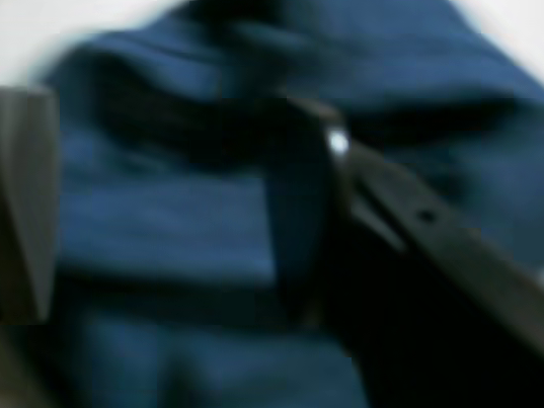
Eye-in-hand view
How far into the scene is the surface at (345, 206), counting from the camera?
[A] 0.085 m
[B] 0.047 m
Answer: A
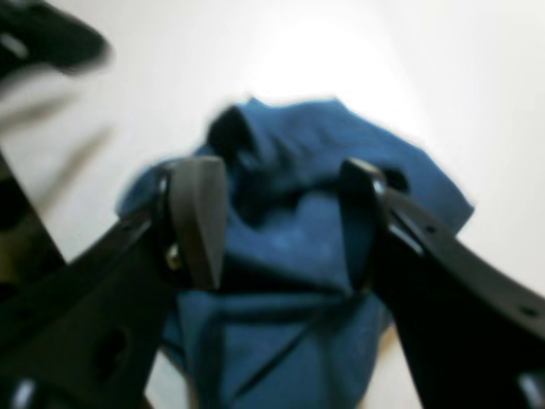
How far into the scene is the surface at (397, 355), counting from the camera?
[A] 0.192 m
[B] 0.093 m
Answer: A
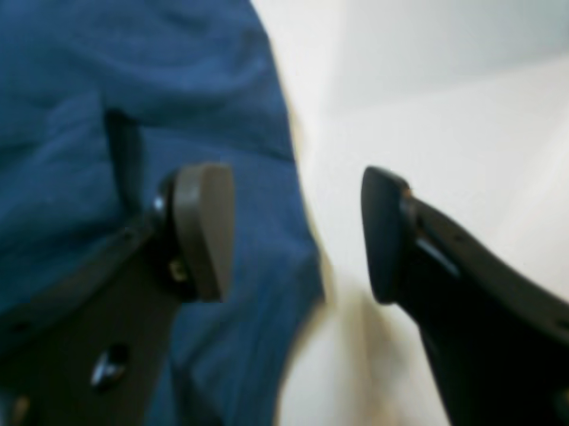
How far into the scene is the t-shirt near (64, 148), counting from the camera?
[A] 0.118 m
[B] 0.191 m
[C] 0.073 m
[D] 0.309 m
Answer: B
